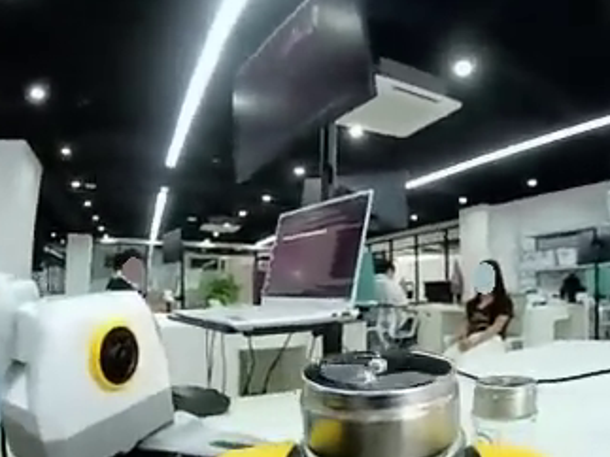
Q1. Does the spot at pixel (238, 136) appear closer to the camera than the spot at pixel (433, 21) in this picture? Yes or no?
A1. yes

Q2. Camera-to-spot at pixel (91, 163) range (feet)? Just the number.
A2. 16.3

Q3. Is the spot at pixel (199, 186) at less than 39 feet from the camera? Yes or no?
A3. yes

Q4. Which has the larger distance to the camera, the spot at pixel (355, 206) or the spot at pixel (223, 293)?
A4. spot at pixel (223, 293)

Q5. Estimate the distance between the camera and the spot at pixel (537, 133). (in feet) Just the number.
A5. 12.9

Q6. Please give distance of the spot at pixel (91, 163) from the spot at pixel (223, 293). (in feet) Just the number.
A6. 11.1

